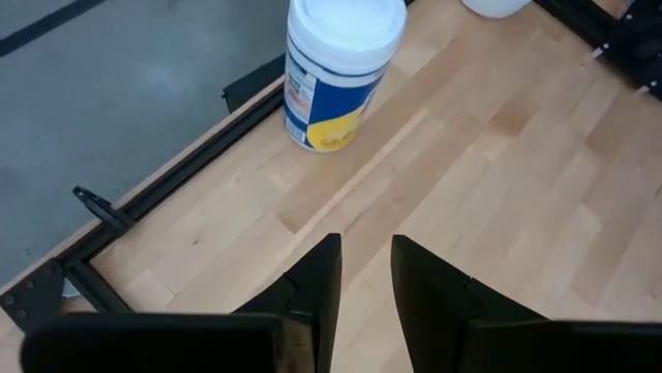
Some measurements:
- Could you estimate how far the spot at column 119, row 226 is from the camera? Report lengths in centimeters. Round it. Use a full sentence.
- The depth of the spot at column 119, row 226 is 37 cm.
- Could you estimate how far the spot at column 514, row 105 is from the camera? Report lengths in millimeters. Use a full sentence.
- In this image, the depth of the spot at column 514, row 105 is roughly 566 mm.
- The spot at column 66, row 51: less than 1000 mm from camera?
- nope
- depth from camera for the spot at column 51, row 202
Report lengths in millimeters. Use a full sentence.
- From where the picture was taken, the spot at column 51, row 202 is about 1198 mm away.
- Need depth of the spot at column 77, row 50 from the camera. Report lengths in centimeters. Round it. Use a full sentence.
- The camera is separated from the spot at column 77, row 50 by 139 cm.
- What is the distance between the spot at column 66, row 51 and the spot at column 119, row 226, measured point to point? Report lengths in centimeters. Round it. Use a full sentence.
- distance from the spot at column 66, row 51 to the spot at column 119, row 226 is roughly 147 cm
